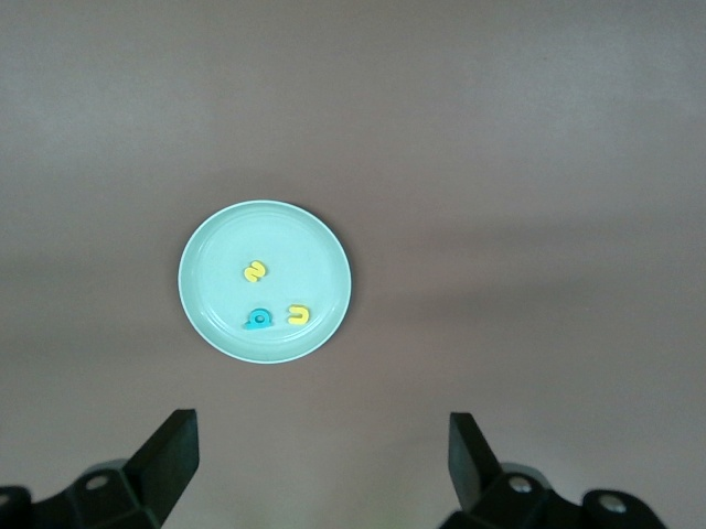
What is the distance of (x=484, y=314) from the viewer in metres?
0.55

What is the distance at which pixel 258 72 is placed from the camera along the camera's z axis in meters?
0.46

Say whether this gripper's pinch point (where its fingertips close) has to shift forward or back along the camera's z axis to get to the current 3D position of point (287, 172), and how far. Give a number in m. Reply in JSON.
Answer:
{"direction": "forward", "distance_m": 0.326}

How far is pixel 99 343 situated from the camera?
525 mm

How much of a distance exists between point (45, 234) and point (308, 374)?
1.154 ft

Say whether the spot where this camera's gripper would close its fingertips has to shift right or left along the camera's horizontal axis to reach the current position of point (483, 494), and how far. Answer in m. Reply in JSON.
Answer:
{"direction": "right", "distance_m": 0.043}

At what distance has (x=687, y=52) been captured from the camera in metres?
0.49

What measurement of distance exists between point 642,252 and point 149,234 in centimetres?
61.3

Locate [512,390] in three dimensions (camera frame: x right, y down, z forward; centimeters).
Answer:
(21.4, 17.1, 58.2)

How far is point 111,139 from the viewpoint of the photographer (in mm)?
468

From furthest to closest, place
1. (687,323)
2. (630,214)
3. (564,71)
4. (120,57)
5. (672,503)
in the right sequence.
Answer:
(672,503), (687,323), (630,214), (564,71), (120,57)

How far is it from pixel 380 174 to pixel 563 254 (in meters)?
0.26

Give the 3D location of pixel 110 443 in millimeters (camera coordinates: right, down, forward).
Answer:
(-325, 236, 562)

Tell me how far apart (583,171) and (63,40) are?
1.958 ft

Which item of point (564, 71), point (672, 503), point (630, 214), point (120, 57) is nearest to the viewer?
point (120, 57)

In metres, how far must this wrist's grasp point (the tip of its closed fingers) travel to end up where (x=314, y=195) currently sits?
0.37

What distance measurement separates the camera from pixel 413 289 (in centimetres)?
53.6

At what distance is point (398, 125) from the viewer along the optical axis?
1.593ft

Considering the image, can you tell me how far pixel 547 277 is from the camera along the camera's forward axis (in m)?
0.54

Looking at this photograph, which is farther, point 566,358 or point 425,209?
point 566,358

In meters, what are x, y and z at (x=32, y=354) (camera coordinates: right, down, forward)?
(-0.400, 0.109, 0.523)

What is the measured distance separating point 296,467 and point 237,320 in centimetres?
23.2

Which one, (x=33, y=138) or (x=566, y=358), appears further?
(x=566, y=358)

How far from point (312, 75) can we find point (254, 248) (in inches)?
8.11

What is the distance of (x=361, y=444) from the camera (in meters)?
0.59

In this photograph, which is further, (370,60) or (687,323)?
(687,323)

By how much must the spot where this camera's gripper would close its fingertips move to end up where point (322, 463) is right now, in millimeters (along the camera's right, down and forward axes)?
(-35, 215, 427)
